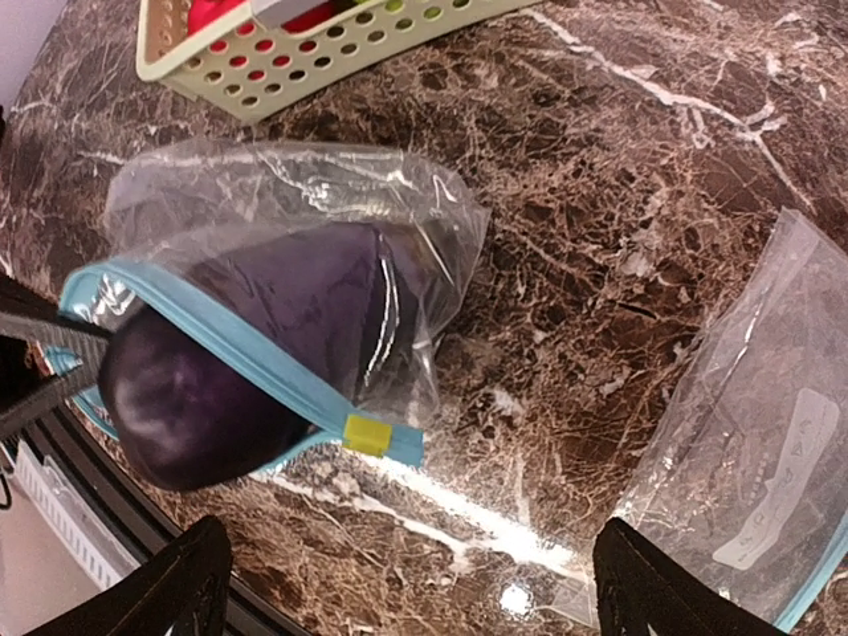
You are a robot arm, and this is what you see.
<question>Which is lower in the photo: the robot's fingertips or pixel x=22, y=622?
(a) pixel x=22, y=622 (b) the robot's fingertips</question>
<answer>a</answer>
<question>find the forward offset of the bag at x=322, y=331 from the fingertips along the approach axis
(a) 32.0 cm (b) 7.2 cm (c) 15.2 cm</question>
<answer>b</answer>
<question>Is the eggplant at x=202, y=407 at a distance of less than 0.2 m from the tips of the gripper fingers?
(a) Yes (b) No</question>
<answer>a</answer>
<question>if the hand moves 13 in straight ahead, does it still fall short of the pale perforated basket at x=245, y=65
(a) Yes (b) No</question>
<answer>b</answer>
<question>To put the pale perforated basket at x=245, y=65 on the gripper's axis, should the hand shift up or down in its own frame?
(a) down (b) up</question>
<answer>b</answer>
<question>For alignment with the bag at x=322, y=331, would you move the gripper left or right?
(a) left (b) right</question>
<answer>a</answer>
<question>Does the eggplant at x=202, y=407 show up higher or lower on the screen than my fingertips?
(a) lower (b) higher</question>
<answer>b</answer>
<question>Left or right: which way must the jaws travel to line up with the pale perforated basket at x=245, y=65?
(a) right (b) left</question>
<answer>b</answer>
